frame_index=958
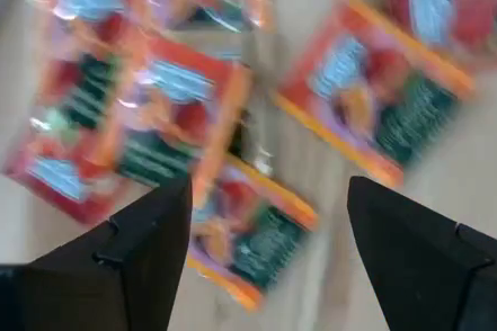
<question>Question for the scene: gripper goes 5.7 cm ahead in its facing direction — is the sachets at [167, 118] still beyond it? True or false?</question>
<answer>true</answer>
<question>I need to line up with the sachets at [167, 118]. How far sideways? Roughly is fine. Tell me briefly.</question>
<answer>5 cm left or so.</answer>
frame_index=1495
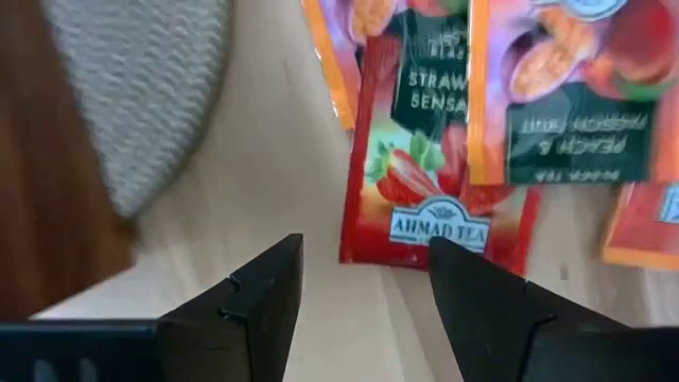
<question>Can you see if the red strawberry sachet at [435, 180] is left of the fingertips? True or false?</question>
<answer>false</answer>
